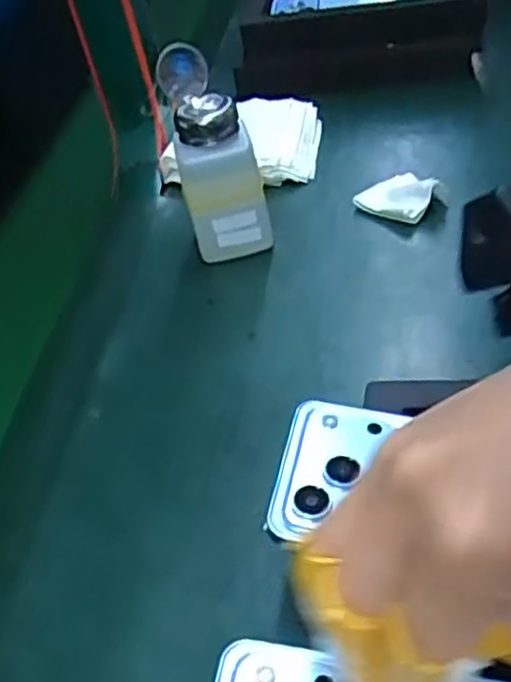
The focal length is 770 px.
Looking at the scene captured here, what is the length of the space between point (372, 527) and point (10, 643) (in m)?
0.213

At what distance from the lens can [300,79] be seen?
707mm

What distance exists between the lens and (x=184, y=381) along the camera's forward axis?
1.485ft

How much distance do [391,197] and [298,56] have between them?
9.00 inches

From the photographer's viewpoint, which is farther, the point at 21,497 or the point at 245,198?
the point at 245,198

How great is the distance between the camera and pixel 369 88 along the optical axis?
2.266ft

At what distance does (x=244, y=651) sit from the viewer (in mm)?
268

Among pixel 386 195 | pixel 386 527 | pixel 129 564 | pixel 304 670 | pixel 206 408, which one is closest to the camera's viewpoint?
pixel 386 527

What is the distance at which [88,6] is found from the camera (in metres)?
0.571

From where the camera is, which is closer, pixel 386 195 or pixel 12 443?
pixel 12 443

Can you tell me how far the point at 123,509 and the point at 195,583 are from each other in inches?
2.31

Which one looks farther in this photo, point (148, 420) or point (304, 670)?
point (148, 420)

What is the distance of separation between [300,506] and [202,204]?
259 millimetres

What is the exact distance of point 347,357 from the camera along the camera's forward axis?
44.7 cm

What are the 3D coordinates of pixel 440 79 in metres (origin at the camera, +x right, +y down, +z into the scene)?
(0.166, -0.232, 0.683)

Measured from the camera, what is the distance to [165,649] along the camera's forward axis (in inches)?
12.83

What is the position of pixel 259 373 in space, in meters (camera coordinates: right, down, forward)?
(0.003, 0.020, 0.451)

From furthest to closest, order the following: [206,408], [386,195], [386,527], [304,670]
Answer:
[386,195] → [206,408] → [304,670] → [386,527]

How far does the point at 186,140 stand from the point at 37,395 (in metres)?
0.188

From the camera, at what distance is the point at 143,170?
622mm

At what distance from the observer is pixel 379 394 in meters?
0.379

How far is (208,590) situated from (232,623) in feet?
0.065

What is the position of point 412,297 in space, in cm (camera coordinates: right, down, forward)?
(9.9, -2.7, 47.9)
